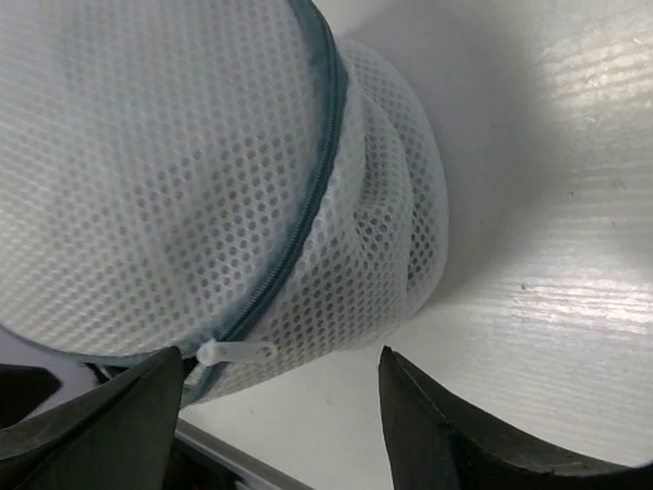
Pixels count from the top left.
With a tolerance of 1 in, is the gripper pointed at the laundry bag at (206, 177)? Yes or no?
No.

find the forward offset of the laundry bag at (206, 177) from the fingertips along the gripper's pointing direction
About 4.4 cm along the axis.

